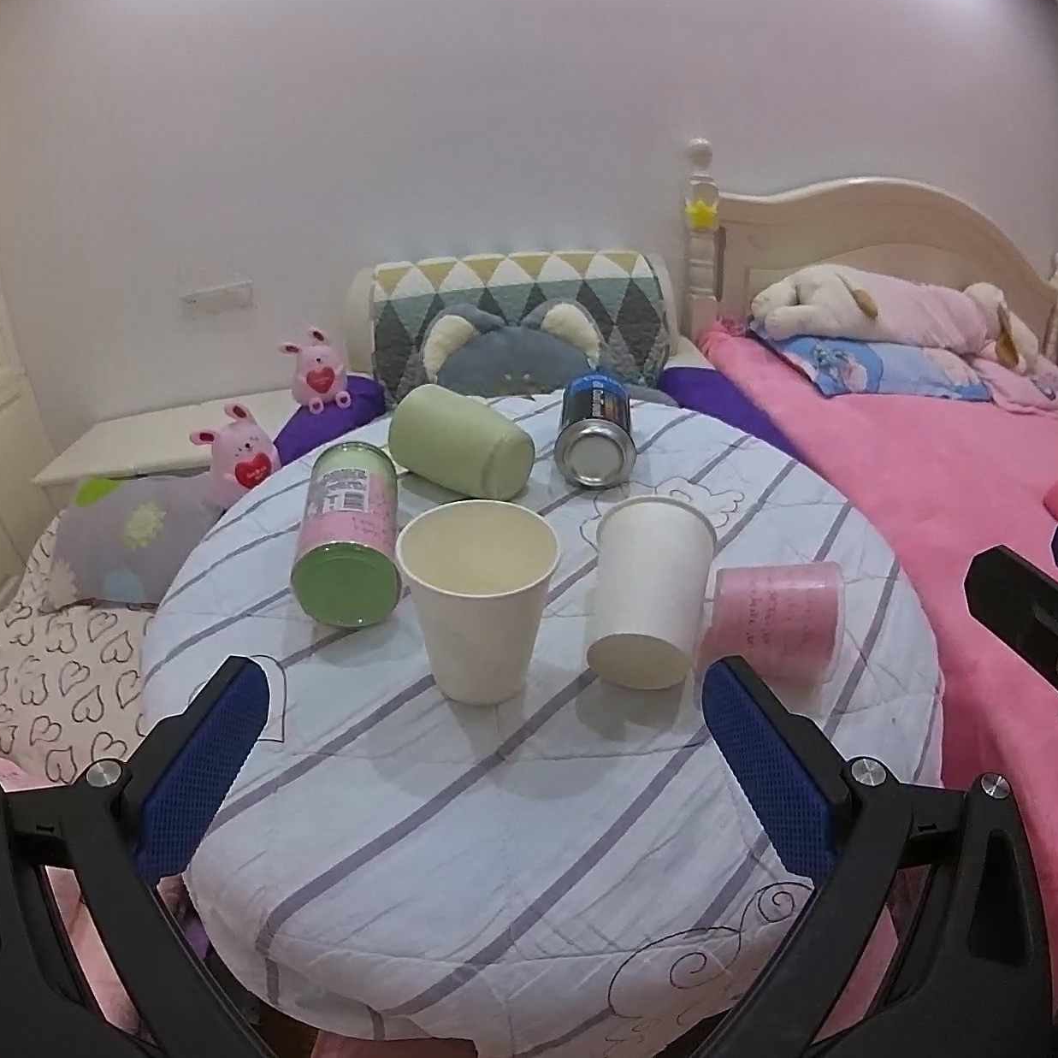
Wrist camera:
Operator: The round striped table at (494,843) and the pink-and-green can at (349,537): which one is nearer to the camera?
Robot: round striped table
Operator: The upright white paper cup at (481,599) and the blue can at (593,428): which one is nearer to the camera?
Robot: upright white paper cup
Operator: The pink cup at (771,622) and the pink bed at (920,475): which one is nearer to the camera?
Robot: pink cup
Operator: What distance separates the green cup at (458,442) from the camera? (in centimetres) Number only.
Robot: 39.9
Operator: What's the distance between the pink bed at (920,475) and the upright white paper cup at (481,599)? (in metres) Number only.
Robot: 0.829
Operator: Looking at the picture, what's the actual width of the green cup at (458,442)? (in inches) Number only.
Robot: 3.1
